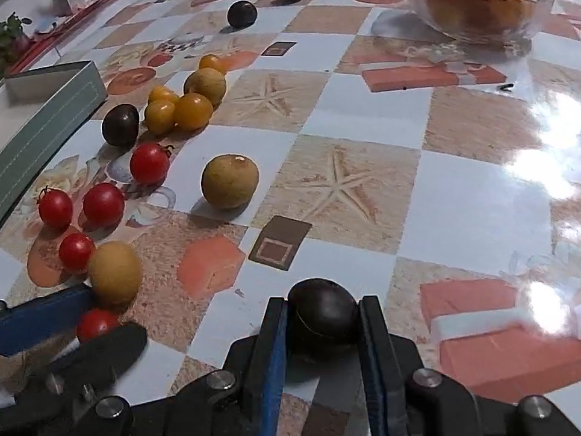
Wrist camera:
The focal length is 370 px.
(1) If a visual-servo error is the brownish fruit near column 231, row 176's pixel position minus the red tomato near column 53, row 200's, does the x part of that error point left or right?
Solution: right
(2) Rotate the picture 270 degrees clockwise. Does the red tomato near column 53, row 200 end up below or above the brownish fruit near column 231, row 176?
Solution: below
